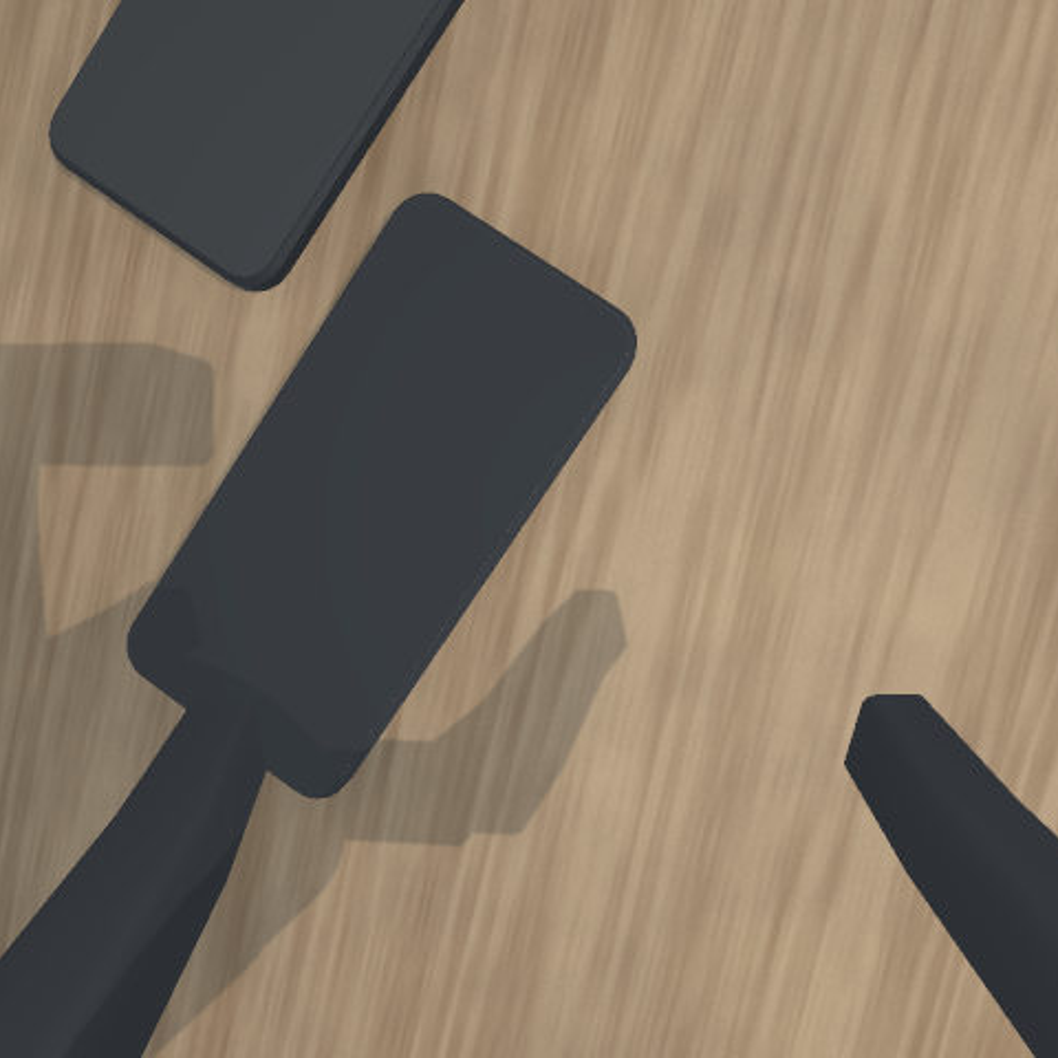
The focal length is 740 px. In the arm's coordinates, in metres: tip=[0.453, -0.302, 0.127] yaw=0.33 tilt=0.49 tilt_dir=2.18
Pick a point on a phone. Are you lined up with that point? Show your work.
Phone: at (382, 488)
Going straight down, the gripper lands at: (575, 644)
Offset right in the picture: about -0.047 m
Offset up in the picture: about 0.039 m
Picture right, in the arm's axes = (cos(yaw), sin(yaw)) = (cos(0.33), sin(0.33)) = (0.946, 0.324)
Picture up, in the arm's axes = (-sin(yaw), cos(yaw)) = (-0.324, 0.946)
Move = offset right * picture right + offset up * picture up = -0.047 * (0.946, 0.324) + 0.039 * (-0.324, 0.946) = (-0.057, 0.022) m
Goal = tip + move = (0.453, -0.302) + (-0.057, 0.022) = (0.396, -0.280) m
Length of the move = sqrt((-0.057)^2 + 0.022^2) = 0.061 m
Lined up (within 0.02 m)? 0.061 >= 0.02, so no
